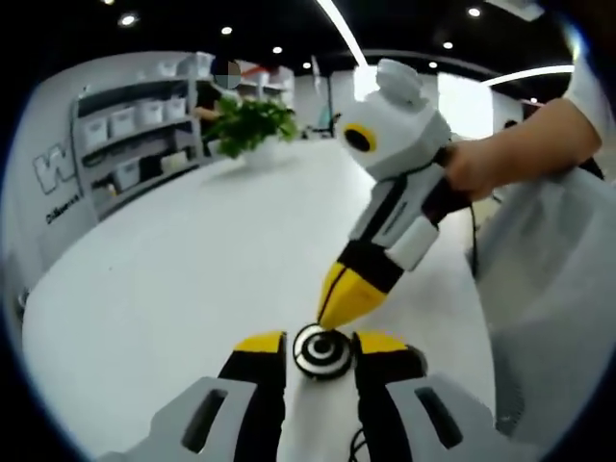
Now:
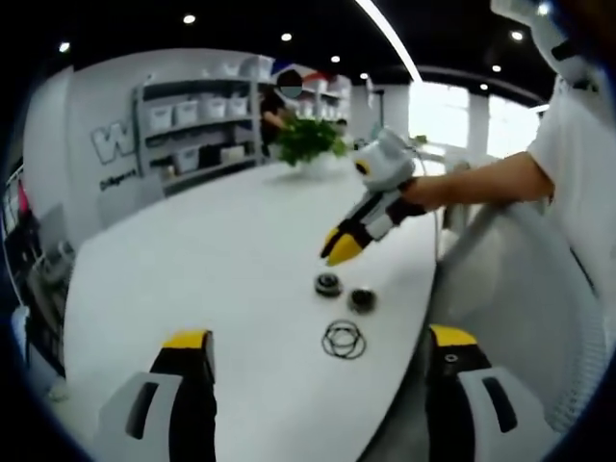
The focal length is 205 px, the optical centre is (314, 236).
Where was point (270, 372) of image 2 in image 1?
out of view
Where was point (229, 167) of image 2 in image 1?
[171, 176]
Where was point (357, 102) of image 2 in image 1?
[300, 93]
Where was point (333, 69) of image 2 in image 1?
[275, 61]
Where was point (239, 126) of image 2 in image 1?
[179, 130]
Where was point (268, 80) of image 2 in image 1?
[207, 77]
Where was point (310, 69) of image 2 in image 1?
[251, 64]
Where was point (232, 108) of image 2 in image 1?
[170, 110]
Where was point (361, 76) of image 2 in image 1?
[304, 66]
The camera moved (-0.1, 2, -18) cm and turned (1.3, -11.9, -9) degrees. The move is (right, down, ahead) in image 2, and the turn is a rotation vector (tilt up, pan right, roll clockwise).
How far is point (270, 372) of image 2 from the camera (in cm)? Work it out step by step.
In image 1: out of view, so can't triangulate
Depth ≈ 19.8 cm
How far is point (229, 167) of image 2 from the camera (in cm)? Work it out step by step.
In image 1: (171, 176)
Lens distortion: too large to triangulate
Depth ≈ 263.1 cm
